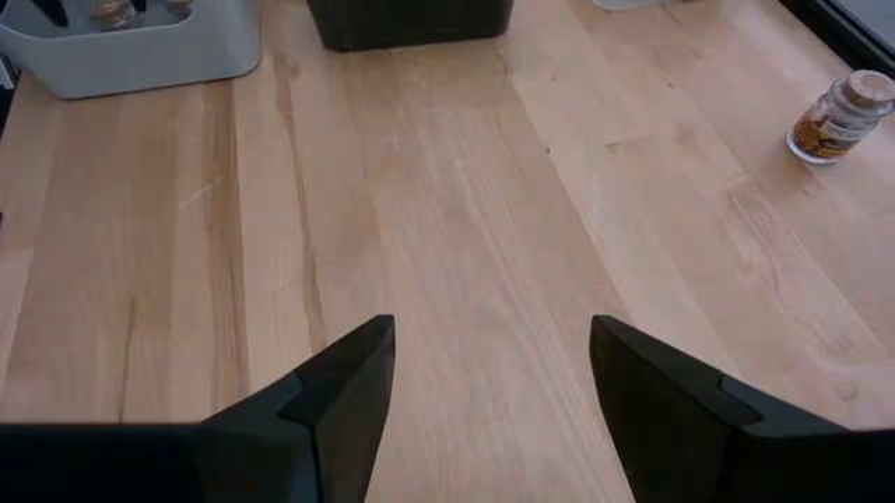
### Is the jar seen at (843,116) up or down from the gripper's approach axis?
Go up.

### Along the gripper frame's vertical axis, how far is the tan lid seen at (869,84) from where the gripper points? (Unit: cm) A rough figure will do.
Move 6cm up.

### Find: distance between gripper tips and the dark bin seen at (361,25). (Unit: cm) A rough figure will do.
36cm away.

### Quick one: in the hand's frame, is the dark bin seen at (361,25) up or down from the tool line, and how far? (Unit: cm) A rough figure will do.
It's 11cm up.

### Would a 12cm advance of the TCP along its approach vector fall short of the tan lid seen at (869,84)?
yes

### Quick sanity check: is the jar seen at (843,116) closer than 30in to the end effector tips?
yes

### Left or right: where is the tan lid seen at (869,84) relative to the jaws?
Confirmed: right.

